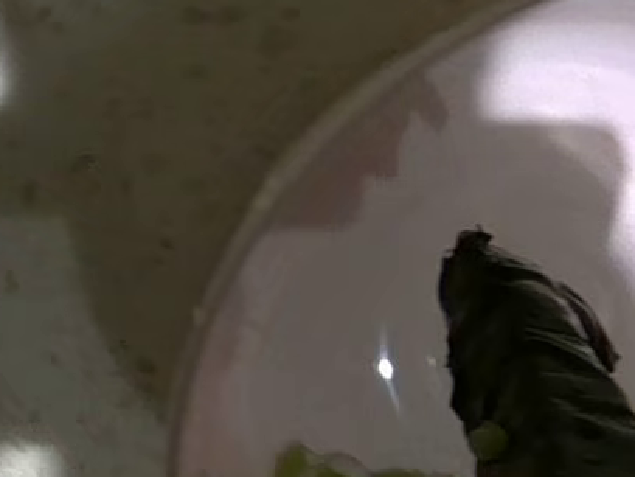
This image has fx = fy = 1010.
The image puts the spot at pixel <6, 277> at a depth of fifteen centimetres.
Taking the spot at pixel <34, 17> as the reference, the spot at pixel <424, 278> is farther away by three centimetres.
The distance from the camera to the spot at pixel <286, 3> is fifteen centimetres.
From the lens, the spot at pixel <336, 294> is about sixteen centimetres away.
